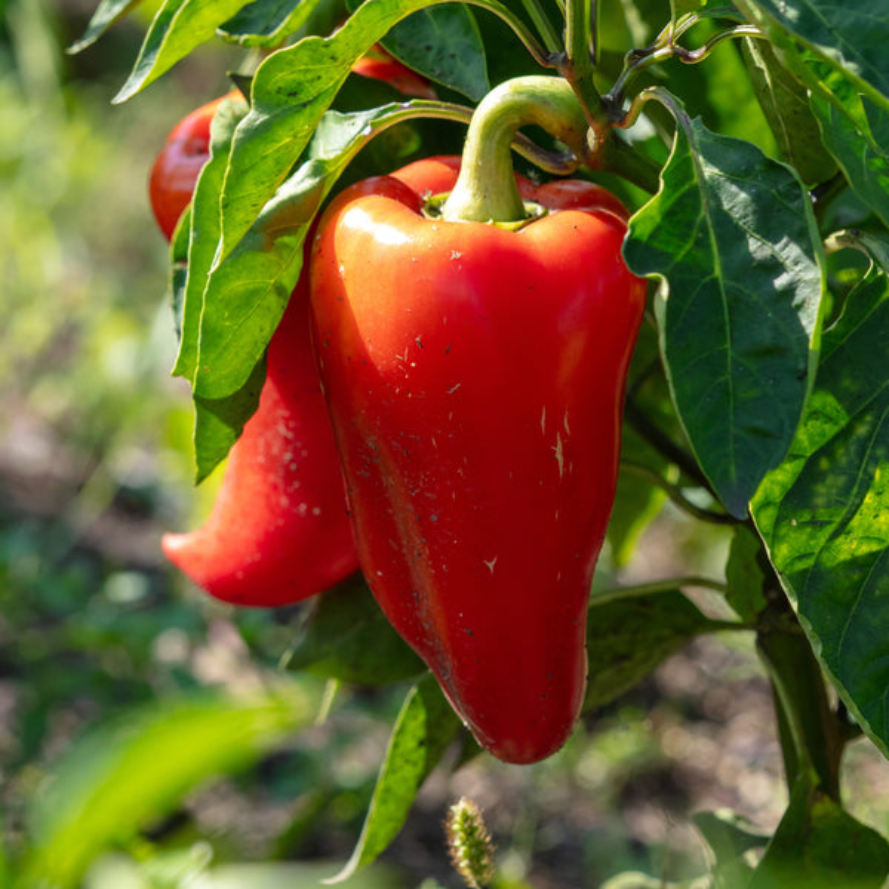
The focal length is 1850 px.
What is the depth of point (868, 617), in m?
0.38
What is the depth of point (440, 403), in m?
0.39
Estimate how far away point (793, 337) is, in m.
0.35
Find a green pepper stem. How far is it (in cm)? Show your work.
Pixel: (497, 140)
Edge pixels: (455, 221), (560, 77)
Span in pixels = √((560 − 455)² + (221 − 77)²) = 178 px
Actual span ≈ 3.8 cm
Depth = focal length × actual span / span in pixels = 1850 × 3.8 / 178 = 39.5 cm
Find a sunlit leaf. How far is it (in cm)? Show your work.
Pixel: (731, 300)
Edge pixels: (716, 134), (746, 513)
Span in pixels = √((746 − 716)² + (513 − 134)²) = 380 px
Actual span ≈ 7.2 cm
Depth = focal length × actual span / span in pixels = 1850 × 7.2 / 380 = 35.1 cm
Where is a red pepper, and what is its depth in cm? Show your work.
Pixel: (480, 428)
Edge pixels: (454, 162), (516, 762)
Span in pixels = √((516 − 454)² + (762 − 162)²) = 603 px
Actual span ≈ 12.8 cm
Depth = focal length × actual span / span in pixels = 1850 × 12.8 / 603 = 39.3 cm
